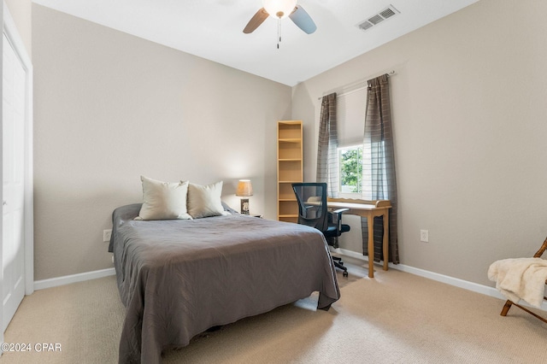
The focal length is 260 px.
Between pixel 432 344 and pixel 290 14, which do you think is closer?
pixel 432 344

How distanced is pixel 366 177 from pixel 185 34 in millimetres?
2788

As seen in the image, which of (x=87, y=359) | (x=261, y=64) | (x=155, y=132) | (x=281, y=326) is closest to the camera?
(x=87, y=359)

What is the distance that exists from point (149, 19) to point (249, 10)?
3.49 ft

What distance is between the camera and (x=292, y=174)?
4.30m

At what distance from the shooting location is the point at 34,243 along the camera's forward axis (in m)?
2.42

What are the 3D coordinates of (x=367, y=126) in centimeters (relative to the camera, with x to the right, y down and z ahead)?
(119, -70, 326)

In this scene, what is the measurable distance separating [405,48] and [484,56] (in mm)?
820

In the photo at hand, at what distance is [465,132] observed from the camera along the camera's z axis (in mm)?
2516

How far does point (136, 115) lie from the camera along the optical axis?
299cm

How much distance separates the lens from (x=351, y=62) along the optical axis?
355 centimetres

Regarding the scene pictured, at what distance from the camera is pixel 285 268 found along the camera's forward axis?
1795 mm

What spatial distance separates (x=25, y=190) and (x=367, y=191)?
11.7 ft

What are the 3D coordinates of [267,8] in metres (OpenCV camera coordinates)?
(-0.05, -1.44, 2.12)

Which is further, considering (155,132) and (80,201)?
(155,132)

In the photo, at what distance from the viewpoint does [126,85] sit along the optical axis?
2.94 meters

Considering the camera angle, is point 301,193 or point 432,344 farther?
point 301,193

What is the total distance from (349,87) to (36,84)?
3520mm

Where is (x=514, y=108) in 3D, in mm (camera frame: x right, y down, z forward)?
(2088, -632, 2215)

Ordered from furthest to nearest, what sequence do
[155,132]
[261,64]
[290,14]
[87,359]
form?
1. [261,64]
2. [155,132]
3. [290,14]
4. [87,359]

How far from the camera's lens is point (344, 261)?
11.1 feet

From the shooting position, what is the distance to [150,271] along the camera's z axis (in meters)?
1.29

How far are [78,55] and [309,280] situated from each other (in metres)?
3.16
